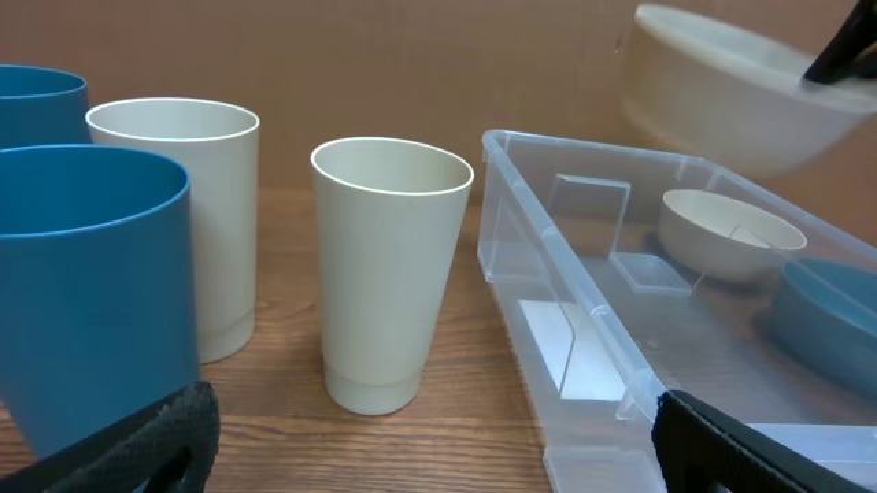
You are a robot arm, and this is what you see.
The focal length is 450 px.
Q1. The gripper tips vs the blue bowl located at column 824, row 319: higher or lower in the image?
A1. lower

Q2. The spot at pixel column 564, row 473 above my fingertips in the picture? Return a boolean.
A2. false

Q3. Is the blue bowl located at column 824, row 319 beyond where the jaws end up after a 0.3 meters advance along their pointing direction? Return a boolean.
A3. false

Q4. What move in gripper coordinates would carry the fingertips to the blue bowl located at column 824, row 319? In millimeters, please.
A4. right by 322 / down by 144 / forward by 235

